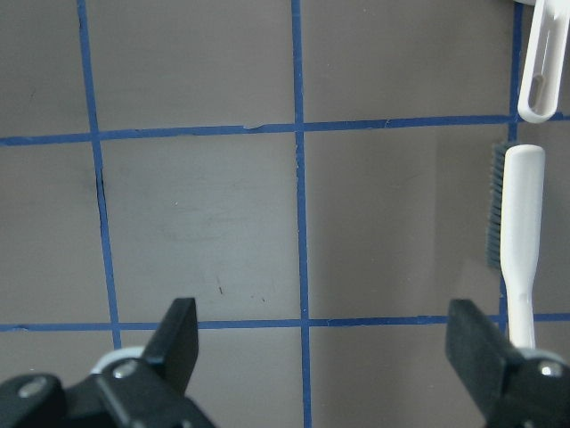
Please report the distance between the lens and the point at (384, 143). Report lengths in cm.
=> 47 cm.
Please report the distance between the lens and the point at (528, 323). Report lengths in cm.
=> 42 cm.
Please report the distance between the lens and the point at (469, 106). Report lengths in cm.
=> 46 cm.
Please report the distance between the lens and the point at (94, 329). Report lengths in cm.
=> 50 cm.
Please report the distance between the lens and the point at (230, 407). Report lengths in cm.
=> 50 cm.
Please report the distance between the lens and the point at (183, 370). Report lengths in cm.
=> 12 cm.
